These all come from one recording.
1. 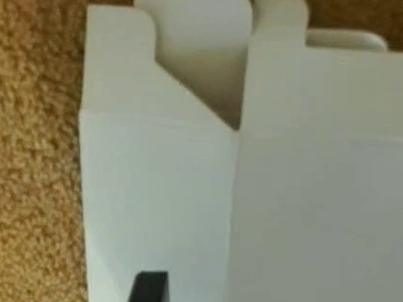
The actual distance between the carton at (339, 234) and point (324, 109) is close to 1.2 in.
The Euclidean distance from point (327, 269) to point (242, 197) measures 1.1 in.
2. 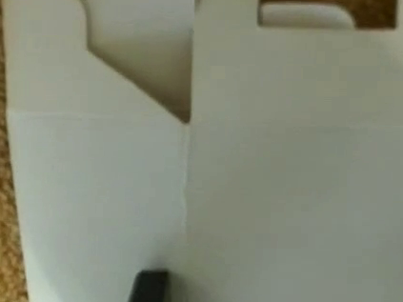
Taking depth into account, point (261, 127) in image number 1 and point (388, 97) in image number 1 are 1.1 in apart.
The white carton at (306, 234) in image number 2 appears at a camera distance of 5.9 in.
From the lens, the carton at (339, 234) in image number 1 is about 6.4 in away.
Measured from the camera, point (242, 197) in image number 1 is 6.4 in away.
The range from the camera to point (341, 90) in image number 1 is 6.1 in.
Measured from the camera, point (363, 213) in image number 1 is 6.4 in away.
